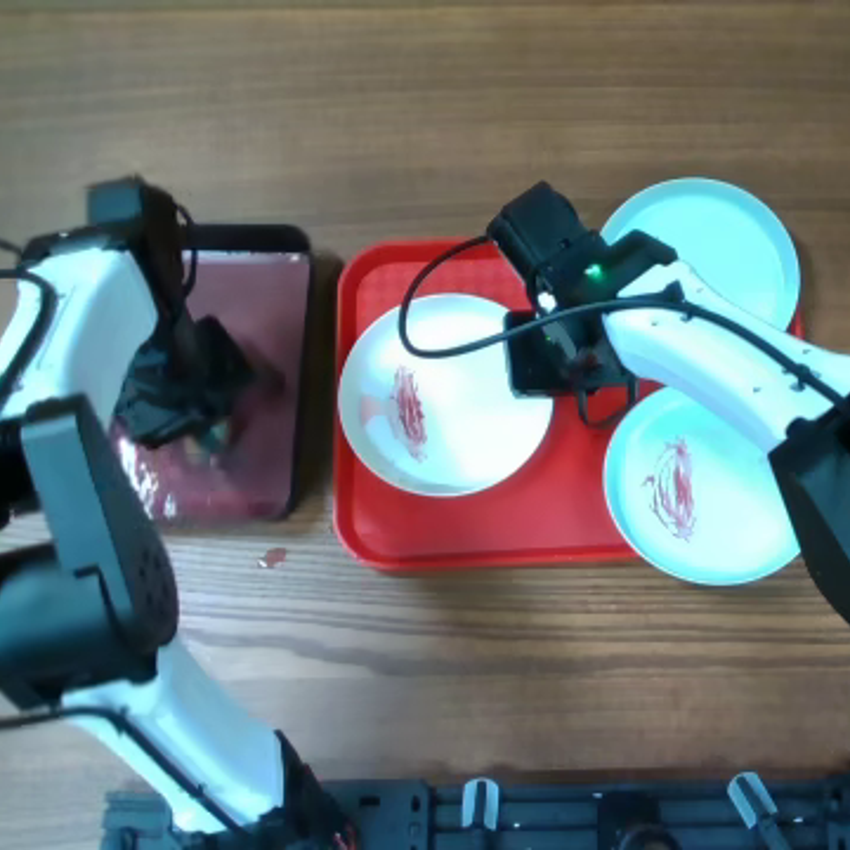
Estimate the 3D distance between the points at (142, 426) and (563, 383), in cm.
31.6
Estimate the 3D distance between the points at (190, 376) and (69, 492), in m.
0.316
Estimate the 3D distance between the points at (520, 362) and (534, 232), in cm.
13.6
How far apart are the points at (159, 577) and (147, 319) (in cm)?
19.4
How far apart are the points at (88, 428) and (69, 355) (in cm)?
7.6
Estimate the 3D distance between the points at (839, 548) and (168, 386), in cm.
50.4
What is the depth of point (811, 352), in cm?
55.6
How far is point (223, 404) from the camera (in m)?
0.839
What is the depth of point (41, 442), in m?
0.473
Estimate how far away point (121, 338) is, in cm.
60.7
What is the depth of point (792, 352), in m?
0.560
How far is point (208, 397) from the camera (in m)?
0.819
